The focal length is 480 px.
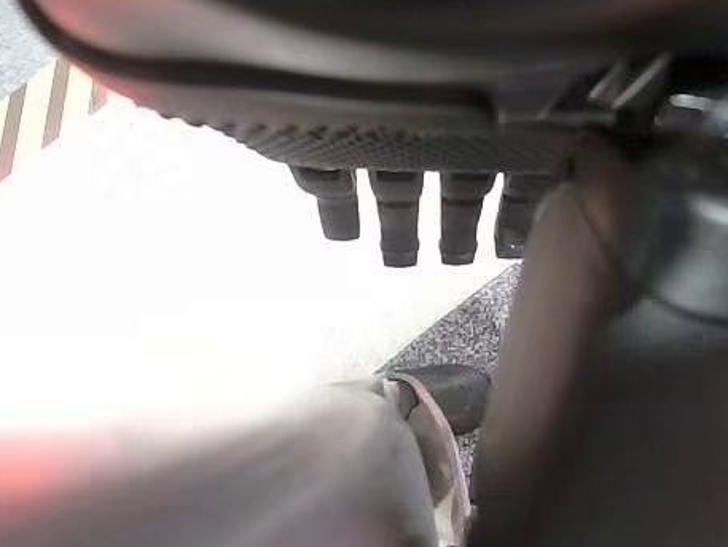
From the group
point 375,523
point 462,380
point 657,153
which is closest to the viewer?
point 657,153

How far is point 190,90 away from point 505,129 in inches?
1.66

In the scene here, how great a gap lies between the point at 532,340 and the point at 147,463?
65mm

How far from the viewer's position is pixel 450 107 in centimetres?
6.3

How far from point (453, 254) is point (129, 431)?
10.3cm

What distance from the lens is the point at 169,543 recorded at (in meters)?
0.066

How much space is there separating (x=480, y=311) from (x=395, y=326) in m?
0.090

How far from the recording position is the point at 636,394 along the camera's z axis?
5.5 centimetres

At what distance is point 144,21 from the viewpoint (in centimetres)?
6.0

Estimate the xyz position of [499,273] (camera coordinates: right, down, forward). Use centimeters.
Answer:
(14.5, 0.0, 50.3)

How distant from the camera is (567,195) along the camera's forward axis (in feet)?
0.203

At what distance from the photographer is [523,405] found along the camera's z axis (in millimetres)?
69

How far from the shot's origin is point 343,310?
0.503 meters

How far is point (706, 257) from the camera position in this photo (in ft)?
0.156

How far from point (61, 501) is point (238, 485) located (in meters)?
0.024

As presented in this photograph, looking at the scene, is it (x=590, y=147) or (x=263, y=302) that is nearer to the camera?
(x=590, y=147)

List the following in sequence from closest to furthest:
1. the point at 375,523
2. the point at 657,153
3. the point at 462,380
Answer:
the point at 657,153
the point at 375,523
the point at 462,380

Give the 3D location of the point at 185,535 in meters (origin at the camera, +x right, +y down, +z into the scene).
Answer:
(-0.024, 0.035, 0.067)

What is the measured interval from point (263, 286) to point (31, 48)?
0.386m

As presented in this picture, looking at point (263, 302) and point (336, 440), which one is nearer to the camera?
point (336, 440)

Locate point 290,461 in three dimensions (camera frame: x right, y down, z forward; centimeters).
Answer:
(-1.3, 3.3, 8.6)

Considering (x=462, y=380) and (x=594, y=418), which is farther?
(x=462, y=380)

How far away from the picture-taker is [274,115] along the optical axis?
7.2 cm
